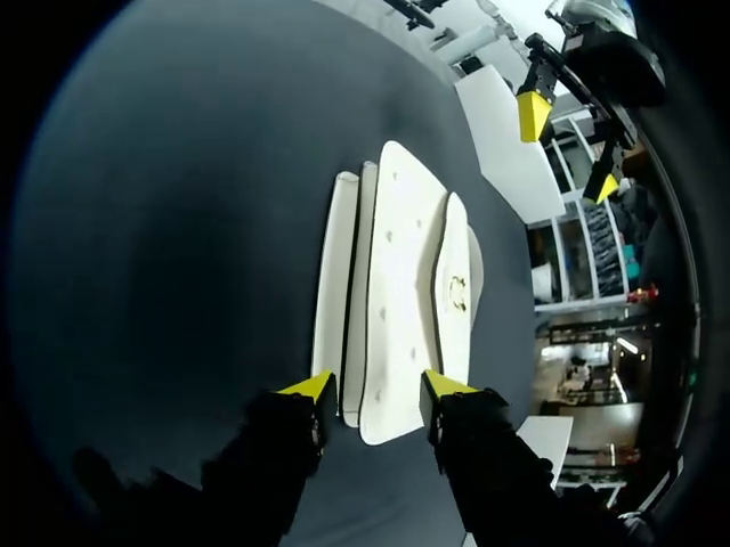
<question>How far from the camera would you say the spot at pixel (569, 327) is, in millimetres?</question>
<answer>Estimated at 1844 millimetres.</answer>
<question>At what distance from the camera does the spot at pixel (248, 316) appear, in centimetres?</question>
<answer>Approximately 13.6 centimetres.</answer>
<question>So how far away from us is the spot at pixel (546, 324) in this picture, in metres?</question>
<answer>The depth is 2.025 metres.</answer>
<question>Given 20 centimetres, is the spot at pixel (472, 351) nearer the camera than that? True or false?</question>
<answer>false</answer>
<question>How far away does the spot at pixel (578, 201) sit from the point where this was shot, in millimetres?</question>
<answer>Around 1816 millimetres.</answer>
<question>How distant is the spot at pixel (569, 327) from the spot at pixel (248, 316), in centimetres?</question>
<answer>The distance is about 267.7 centimetres.</answer>
